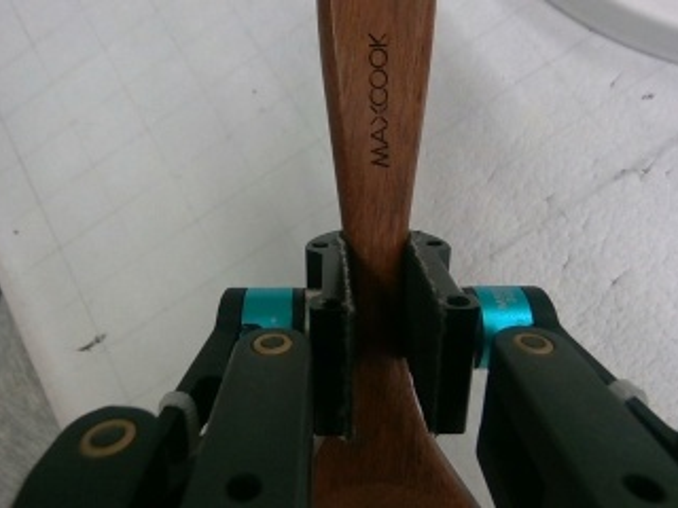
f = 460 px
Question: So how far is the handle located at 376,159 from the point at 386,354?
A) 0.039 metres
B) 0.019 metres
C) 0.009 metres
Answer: A

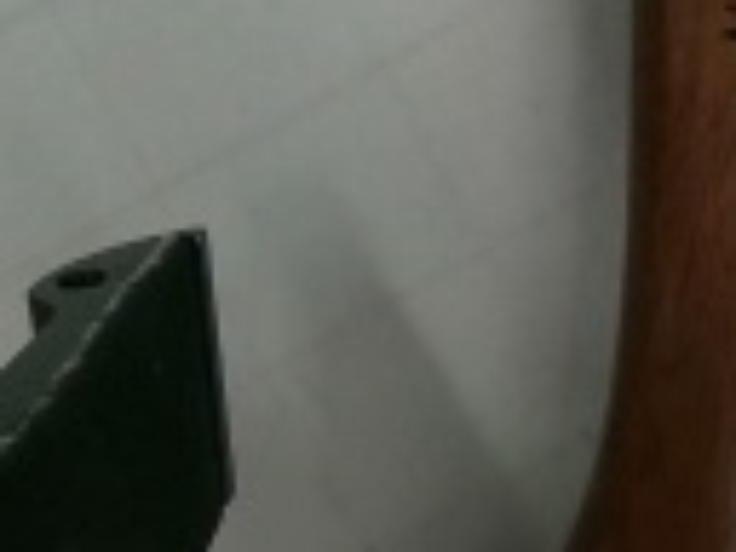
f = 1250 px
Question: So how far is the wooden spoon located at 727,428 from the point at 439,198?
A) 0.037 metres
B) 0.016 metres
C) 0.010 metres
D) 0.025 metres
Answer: A

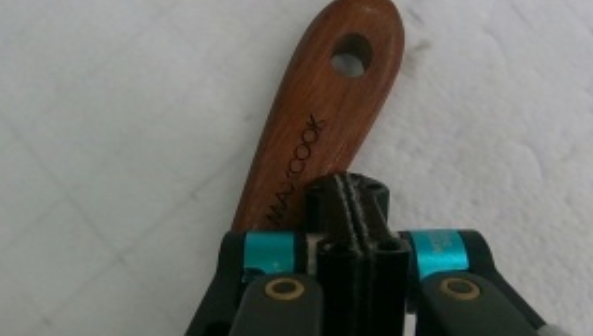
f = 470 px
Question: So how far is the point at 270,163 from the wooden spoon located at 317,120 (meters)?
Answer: 0.013 metres

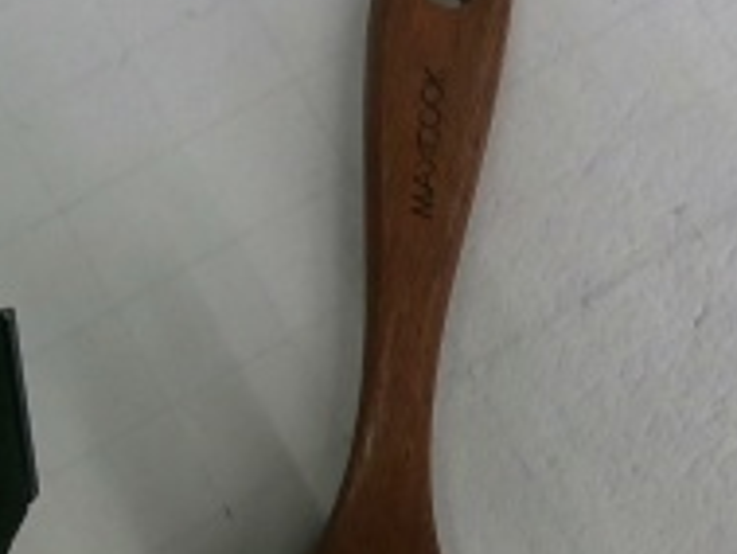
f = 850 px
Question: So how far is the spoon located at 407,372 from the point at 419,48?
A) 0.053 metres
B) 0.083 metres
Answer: A

